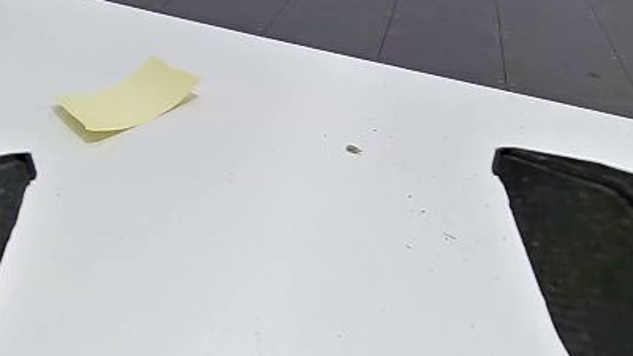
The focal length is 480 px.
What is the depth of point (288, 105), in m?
0.38
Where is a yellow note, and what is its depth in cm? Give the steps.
Location: (128, 94)
Opposite edges: (70, 124), (189, 72)
Apparent size = √((189 − 70)² + (124 − 72)²) = 130 px
Real size ≈ 10.2 cm
Depth = focal length × real size ÷ apparent size = 480 × 10.2 ÷ 130 = 37.7 cm
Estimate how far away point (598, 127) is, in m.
0.39
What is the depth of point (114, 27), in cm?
45.8
